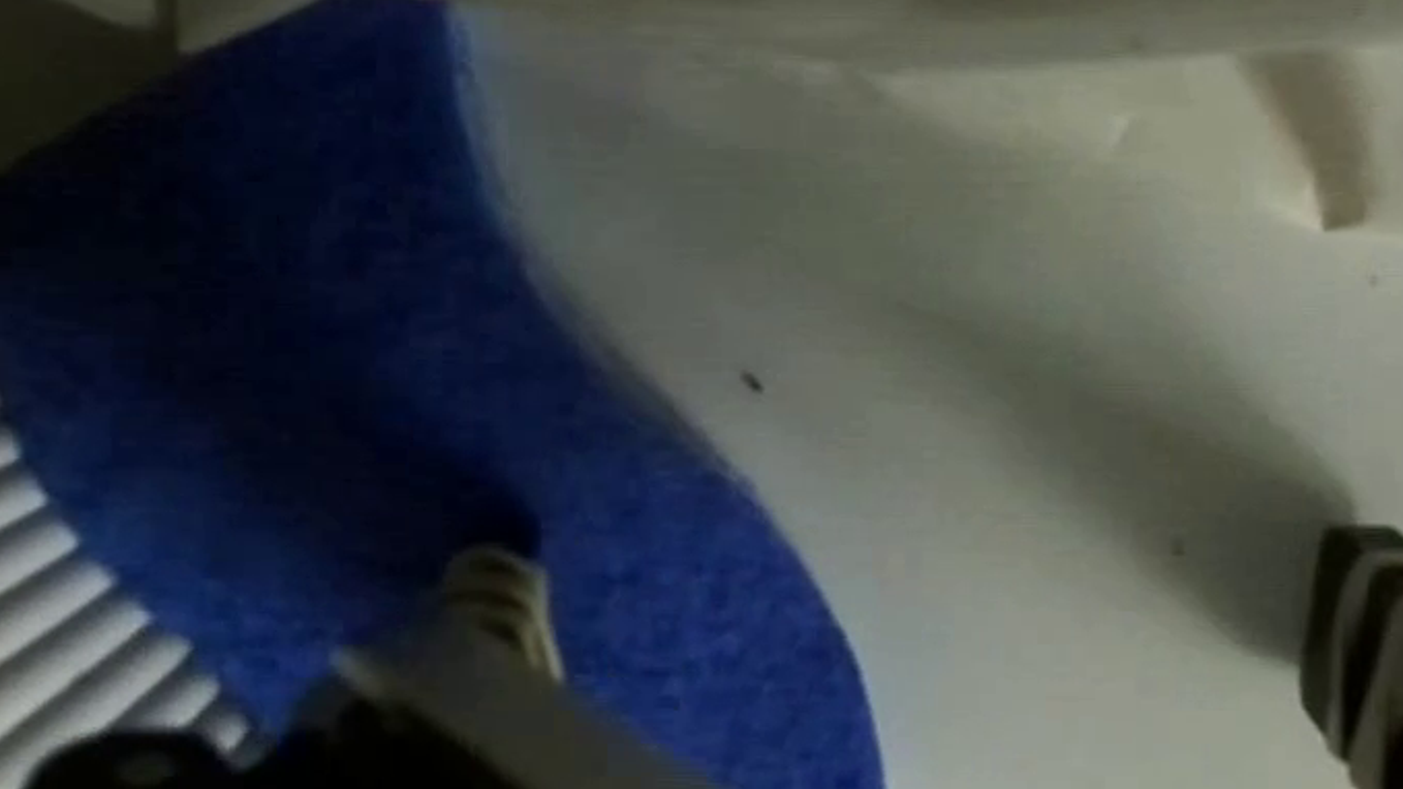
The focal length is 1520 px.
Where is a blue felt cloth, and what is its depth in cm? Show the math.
Pixel: (315, 407)
Opposite edges: (210, 665), (622, 397)
Apparent size = √((622 − 210)² + (665 − 397)²) = 491 px
Actual size ≈ 5.5 cm
Depth = focal length × actual size ÷ apparent size = 1520 × 5.5 ÷ 491 = 17.0 cm
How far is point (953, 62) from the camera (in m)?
0.15
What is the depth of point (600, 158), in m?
0.17
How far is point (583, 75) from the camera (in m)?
0.17
